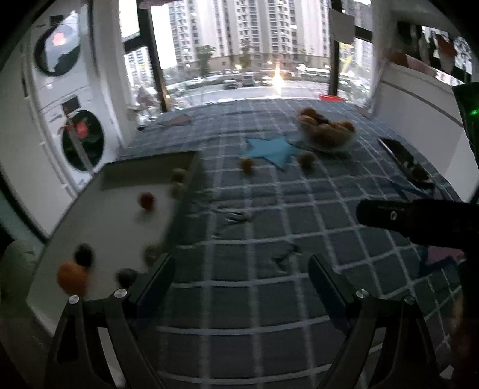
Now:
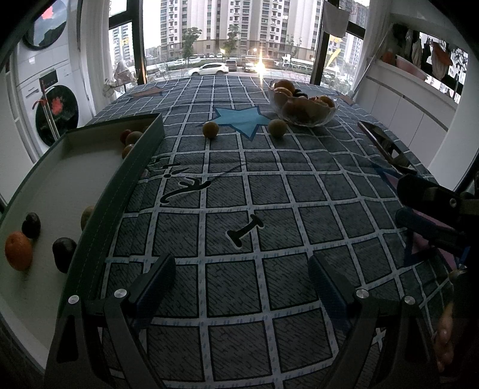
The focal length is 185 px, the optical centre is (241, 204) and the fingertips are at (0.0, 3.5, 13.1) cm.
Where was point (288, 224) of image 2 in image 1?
[320, 249]
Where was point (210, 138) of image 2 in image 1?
[247, 173]
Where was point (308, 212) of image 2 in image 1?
[336, 237]
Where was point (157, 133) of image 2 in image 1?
[198, 169]
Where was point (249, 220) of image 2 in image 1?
[288, 247]
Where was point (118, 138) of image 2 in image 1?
[159, 171]
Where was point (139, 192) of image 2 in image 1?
[190, 226]
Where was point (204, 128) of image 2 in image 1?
[242, 163]
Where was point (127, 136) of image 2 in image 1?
[171, 172]
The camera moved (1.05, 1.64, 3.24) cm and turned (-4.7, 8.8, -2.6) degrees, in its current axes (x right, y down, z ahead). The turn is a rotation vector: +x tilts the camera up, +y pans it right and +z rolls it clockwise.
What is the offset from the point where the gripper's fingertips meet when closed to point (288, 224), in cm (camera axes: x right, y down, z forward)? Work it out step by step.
In image 1: (320, 249)
Lens distortion: too large to triangulate
Depth ≈ 14.5 cm
Right of the camera = (x − centre x) × depth / focal length = (288 − 241) × 14.5 / 185 = 3.7 cm
Down from the camera = (y − centre y) × depth / focal length = (224 − 204) × 14.5 / 185 = 1.6 cm
Offset = (right, down, depth) − fingertips = (3.7, 1.6, 14.5) − (0.0, 3.5, 13.1) = (3.7, -1.9, 1.4) cm
Would the fingertips close on that exact spot? no
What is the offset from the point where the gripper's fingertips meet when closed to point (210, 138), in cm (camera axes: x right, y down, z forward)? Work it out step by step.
In image 1: (247, 173)
Lens distortion: too large to triangulate
Depth ≈ 22.5 cm
Right of the camera ≈ -4.0 cm
Down from the camera ≈ -8.5 cm
Offset = (right, down, depth) − fingertips = (-4.0, -8.5, 22.5) − (0.0, 3.5, 13.1) = (-4.0, -12.0, 9.4) cm
Would the fingertips close on that exact spot? no
